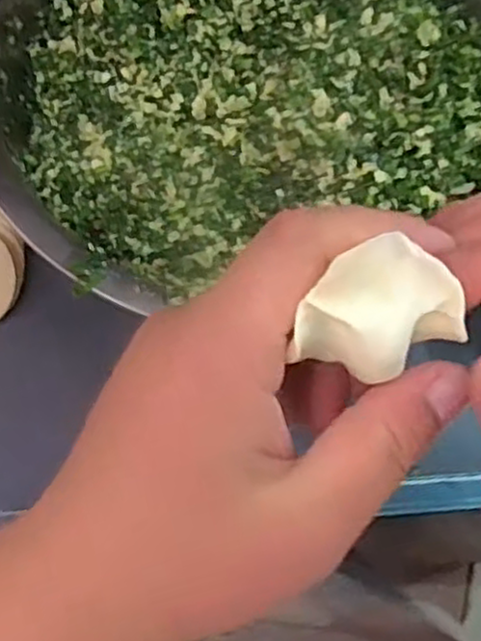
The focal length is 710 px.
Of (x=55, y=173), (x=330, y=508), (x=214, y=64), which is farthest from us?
(x=214, y=64)

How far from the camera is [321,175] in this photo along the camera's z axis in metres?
0.410

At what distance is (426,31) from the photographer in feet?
1.389

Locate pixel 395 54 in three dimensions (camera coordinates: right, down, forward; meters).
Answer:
(0.092, -0.162, 0.435)

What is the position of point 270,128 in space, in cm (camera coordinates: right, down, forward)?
(1.7, -11.3, 41.3)

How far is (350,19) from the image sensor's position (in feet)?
1.411

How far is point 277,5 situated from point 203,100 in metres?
0.078

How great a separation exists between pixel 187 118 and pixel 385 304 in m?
0.292

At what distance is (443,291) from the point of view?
7.02 inches

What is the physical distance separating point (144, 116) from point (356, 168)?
130 millimetres

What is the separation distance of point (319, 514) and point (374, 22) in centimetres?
34.0

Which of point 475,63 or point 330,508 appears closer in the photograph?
point 330,508

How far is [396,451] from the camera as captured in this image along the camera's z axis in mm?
185

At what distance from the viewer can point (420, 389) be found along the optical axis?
0.618 feet

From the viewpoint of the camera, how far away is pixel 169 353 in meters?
0.179

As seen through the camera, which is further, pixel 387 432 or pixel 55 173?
pixel 55 173

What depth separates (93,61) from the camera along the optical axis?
0.434 meters

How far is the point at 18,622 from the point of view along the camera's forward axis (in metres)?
0.184

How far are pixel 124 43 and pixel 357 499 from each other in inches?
13.06

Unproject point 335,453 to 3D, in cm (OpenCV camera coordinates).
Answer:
(2.1, 3.0, 18.2)

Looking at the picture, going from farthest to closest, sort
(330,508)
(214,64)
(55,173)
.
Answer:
1. (214,64)
2. (55,173)
3. (330,508)

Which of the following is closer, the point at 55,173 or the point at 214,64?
the point at 55,173

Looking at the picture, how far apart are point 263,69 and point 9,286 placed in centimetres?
20.8
